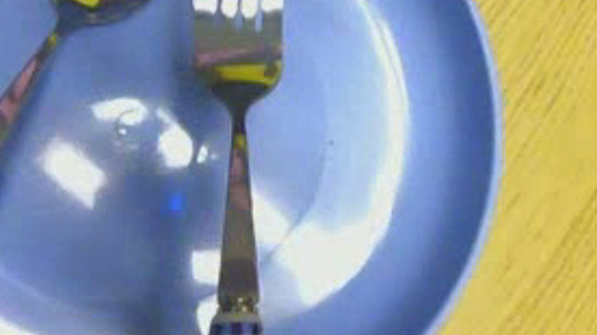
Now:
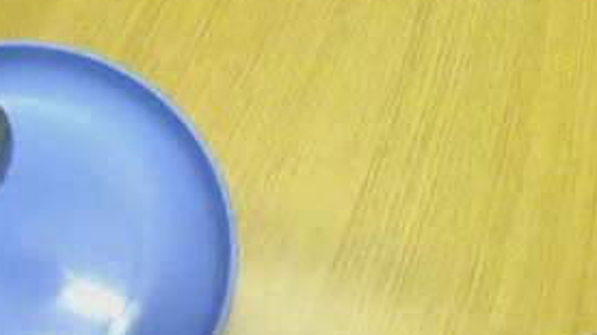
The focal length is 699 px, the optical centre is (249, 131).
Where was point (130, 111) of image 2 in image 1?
out of view
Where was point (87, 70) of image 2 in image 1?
out of view
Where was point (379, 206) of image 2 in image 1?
out of view
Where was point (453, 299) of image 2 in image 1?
out of view
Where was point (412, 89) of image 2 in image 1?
out of view
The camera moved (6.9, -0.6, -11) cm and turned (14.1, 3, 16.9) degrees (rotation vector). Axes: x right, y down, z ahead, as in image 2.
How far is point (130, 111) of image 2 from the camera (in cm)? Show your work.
Match in image 1: out of view, so can't triangulate
Estimated depth ≈ 31.5 cm
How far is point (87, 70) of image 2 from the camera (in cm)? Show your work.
Match in image 1: out of view, so can't triangulate
Estimated depth ≈ 31.5 cm
